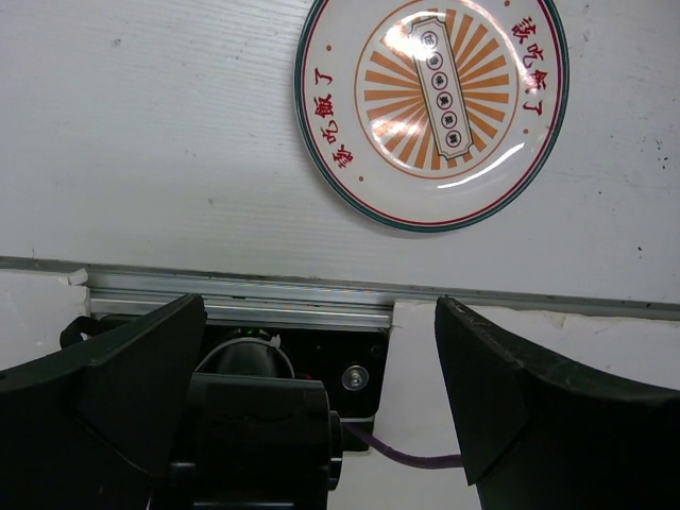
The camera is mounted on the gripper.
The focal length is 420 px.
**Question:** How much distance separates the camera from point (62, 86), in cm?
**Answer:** 23.9 cm

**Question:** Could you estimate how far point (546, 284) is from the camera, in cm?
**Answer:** 32.2 cm

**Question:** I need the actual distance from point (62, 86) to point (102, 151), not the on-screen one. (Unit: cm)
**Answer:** 4.1 cm

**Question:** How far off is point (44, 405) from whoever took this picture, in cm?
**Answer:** 6.9 cm

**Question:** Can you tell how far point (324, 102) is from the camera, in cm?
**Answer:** 25.5 cm

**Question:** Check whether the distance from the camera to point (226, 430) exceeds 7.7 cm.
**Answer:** Yes

